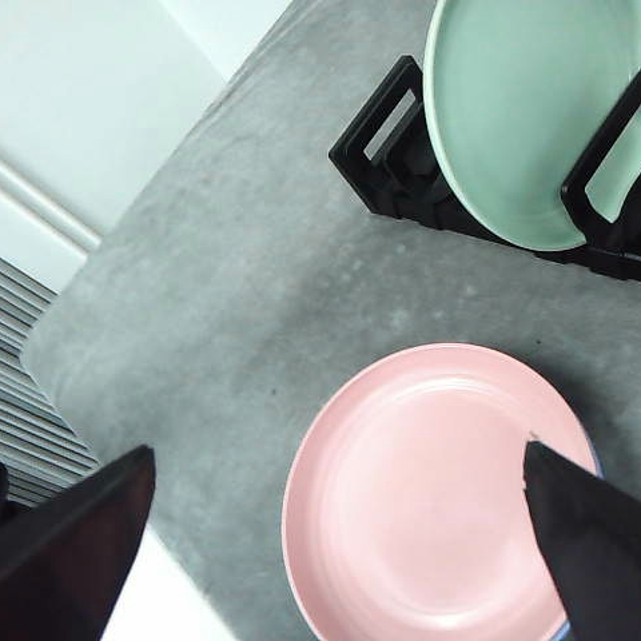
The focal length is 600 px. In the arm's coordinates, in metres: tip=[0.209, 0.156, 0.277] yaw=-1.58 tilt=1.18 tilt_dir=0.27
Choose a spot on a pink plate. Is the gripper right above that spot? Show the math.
Pink plate: at (410, 544)
Where the gripper would land: below the image
Error right in the image: about -0.105 m
Error up in the image: about 0.083 m
Image right, in the arm's axes = (cos(yaw), sin(yaw)) = (cos(-1.58), sin(-1.58)) = (-0.009, -1.000)
Image up, in the arm's axes = (-sin(yaw), cos(yaw)) = (1.000, -0.009)
Move = error right * image right + error up * image up = -0.105 * (-0.009, -1.000) + 0.083 * (1.000, -0.009) = (0.084, 0.104) m
New position = tip + move = (0.209, 0.156) + (0.084, 0.104) = (0.293, 0.260) m
Distance to move = sqrt(0.084^2 + 0.104^2) = 0.134 m
Lined up (within 0.02 m)? 0.134 >= 0.02, so no
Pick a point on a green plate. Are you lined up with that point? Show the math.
Green plate: at (525, 76)
Where the gripper would land: below the image
Error right in the image: about 0.056 m
Error up in the image: about 0.312 m
Image right, in the arm's axes = (cos(yaw), sin(yaw)) = (cos(-1.58), sin(-1.58)) = (-0.009, -1.000)
Image up, in the arm's axes = (-sin(yaw), cos(yaw)) = (1.000, -0.009)
Move = error right * image right + error up * image up = 0.056 * (-0.009, -1.000) + 0.312 * (1.000, -0.009) = (0.311, -0.059) m
New position = tip + move = (0.209, 0.156) + (0.311, -0.059) = (0.520, 0.097) m
Distance to move = sqrt(0.311^2 + (-0.059)^2) = 0.317 m
Lined up (within 0.02 m)? 0.317 >= 0.02, so no
